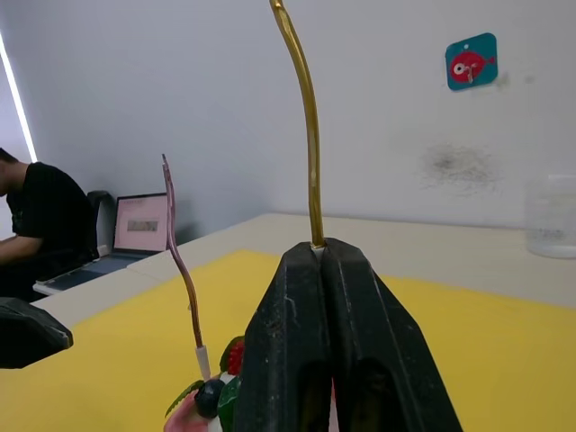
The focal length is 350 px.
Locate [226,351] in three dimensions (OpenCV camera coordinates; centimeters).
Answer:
(-2.9, 6.5, 16.2)

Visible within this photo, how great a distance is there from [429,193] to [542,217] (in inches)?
8.18

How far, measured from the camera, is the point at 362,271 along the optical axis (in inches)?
2.92

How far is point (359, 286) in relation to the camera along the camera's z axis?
69 mm

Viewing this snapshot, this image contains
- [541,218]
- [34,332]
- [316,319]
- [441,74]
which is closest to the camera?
[316,319]

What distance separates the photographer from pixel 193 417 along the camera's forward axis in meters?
0.144

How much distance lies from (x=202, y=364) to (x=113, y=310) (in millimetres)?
343

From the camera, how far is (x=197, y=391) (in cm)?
14.8

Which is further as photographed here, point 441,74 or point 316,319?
point 441,74

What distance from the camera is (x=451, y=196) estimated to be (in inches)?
24.68

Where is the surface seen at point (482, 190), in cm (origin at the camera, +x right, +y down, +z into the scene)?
(33.1, -3.8, 58.8)

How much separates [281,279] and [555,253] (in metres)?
0.513

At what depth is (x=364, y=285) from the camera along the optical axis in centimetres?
7.0

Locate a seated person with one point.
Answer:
[35, 224]

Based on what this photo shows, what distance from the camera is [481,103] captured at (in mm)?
559

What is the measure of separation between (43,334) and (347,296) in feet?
0.455

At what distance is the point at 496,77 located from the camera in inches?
21.08

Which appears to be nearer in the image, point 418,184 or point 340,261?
point 340,261
